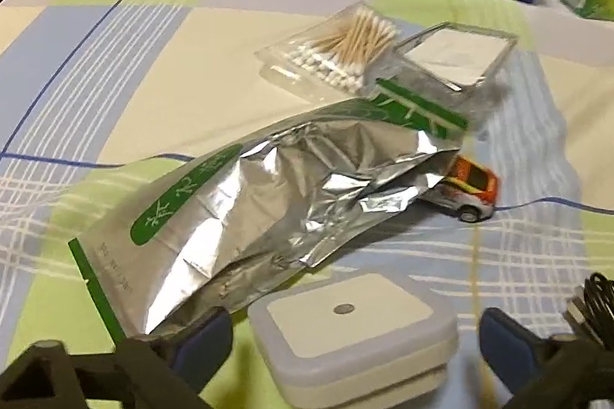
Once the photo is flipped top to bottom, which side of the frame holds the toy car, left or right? Right
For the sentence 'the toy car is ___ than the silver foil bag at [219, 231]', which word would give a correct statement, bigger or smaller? Smaller
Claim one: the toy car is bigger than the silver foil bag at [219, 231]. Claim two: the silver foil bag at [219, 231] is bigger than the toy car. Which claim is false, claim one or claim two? Claim one
